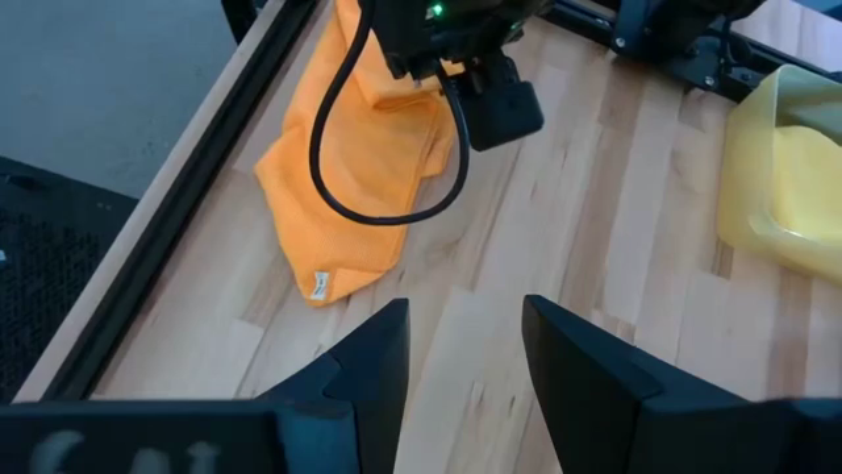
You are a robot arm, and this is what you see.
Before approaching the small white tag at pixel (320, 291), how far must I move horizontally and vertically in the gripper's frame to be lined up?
left by 9.5 cm and down by 9.9 cm
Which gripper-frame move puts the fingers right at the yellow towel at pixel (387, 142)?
left by 4.6 cm, up by 0.7 cm and forward by 30.0 cm
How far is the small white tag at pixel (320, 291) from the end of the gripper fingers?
approx. 25.2 cm
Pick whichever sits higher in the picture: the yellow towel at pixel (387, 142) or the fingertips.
the yellow towel at pixel (387, 142)
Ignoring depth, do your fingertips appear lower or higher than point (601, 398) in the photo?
higher
